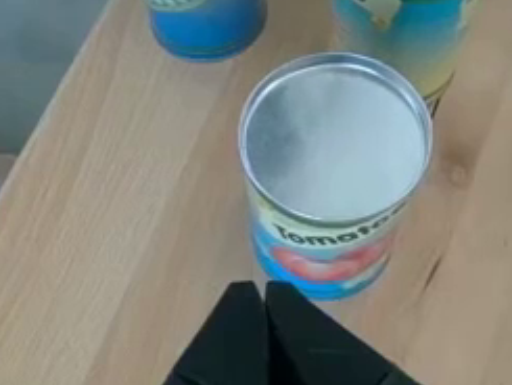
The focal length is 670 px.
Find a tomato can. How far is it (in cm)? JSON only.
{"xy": [335, 172], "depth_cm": 23.3}
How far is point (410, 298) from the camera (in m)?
0.451
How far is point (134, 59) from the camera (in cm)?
37.5
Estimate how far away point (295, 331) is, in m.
0.082
